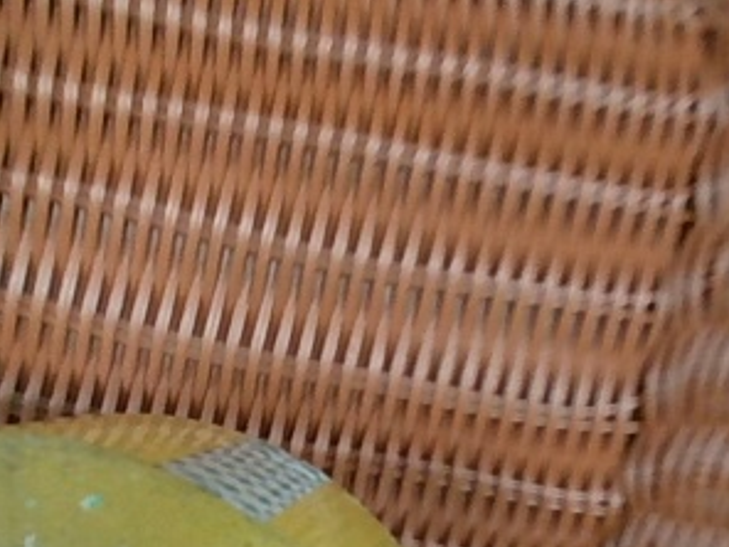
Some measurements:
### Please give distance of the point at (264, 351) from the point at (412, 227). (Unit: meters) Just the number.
0.043

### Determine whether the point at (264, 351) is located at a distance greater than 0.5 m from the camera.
no

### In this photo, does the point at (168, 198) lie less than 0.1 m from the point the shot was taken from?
no

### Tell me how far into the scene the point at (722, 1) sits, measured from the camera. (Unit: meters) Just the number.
0.203

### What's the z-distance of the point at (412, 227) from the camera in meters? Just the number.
0.213

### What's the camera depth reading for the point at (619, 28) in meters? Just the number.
0.212

